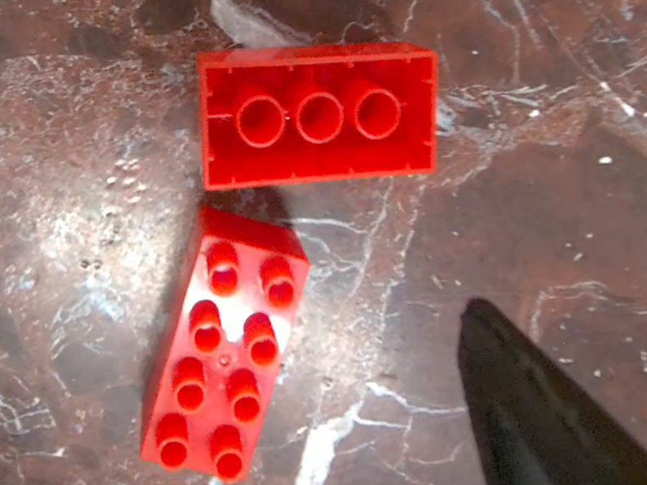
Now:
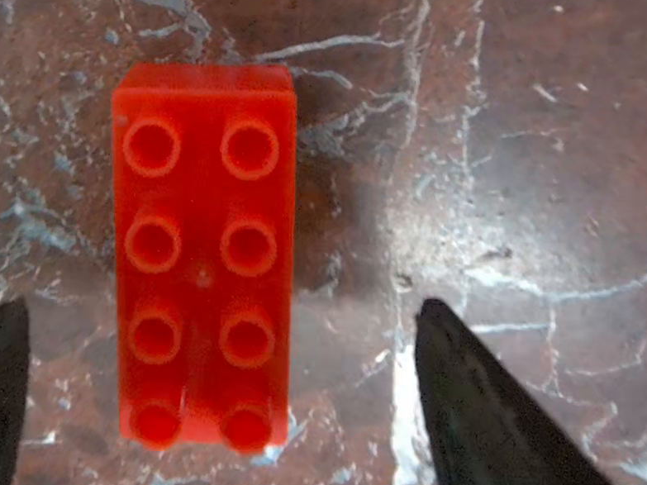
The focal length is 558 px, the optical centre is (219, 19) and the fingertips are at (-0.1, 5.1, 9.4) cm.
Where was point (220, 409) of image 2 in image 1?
[215, 450]
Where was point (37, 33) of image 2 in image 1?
[141, 169]
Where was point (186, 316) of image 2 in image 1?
[213, 387]
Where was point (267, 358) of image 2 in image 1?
[254, 422]
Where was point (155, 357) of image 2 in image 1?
[187, 410]
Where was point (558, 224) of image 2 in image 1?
[426, 363]
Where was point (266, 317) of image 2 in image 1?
[261, 396]
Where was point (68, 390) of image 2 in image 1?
[84, 419]
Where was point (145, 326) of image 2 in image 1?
[186, 389]
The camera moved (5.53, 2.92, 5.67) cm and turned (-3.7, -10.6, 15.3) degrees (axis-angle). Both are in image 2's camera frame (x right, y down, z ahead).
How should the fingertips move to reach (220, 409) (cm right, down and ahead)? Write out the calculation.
In image 1: (215, 450)
Lens distortion: small
Corrected for the turn = (215, 450) rotated by (3.7, 10.6, -15.3) degrees = (425, 381)
Disparity in x = 425 − 220 = 205 px
Pixels from centre = 425 − 219 = 206 px
Depth = (focal length × move right − pixels from centre × move ahead) ÷ disparity = (558 × 5.53 − 206 × 5.67) ÷ 205 = (3085.74 − 1168.02) ÷ 205 = 1917.72 ÷ 205 = 9.4 cm
Right of the camera ≈ 0.0 cm
Down from the camera ≈ 6.1 cm
From the fingertips = (right, down, depth) − fingertips = (0.0, 6.1, 9.4) − (-0.1, 5.1, 9.4) = (0.1, 1.0, 0.0) cm
Between the fingers? yes
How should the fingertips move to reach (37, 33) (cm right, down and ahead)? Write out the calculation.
In image 1: (141, 169)
Lens distortion: small
Corrected for the turn = (141, 169) rotated by (3.7, 10.6, -15.3) degrees = (281, 132)
Disparity in x = 281 − 37 = 244 px
Pixels from centre = 281 − 219 = 62 px
Depth = (focal length × move right − pixels from centre × move ahead) ÷ disparity = (558 × 5.53 − 62 × 5.67) ÷ 244 = (3085.74 − 351.54) ÷ 244 = 2734.2 ÷ 244 = 11.2 cm
Right of the camera = (x − centre x) × depth ÷ focal length = (37 − 219) × 11.2 ÷ 558 = -3.7 cm
Down from the camera = (y − centre y) × depth ÷ focal length = (33 − 19) × 11.2 ÷ 558 = 0.3 cm
From the fingertips = (right, down, depth) − fingertips = (-3.7, 0.3, 11.2) − (-0.1, 5.1, 9.4) = (-3.6, -4.8, 1.8) cm
Between the fingers? no
